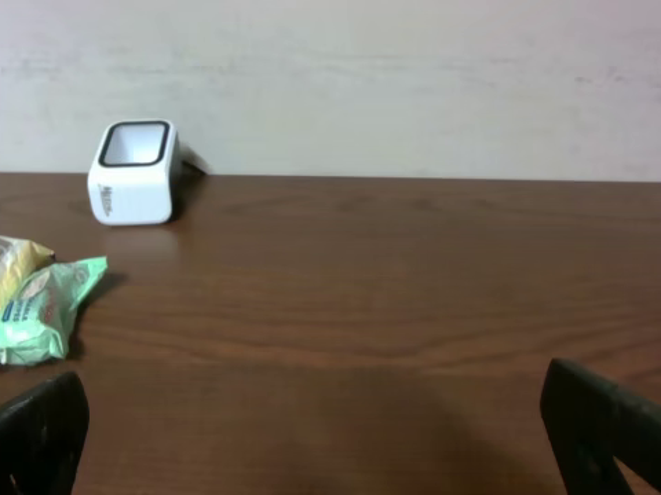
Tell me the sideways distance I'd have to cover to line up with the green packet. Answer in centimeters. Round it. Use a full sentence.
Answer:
To be in line with the green packet, the fingertips should slide 19 centimeters left.
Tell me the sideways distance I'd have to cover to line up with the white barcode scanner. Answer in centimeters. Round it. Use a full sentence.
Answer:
To be in line with the white barcode scanner, the fingertips should slide 18 centimeters left.
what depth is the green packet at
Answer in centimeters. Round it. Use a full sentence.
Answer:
In camera coordinates, the green packet has a depth of 30 centimeters.
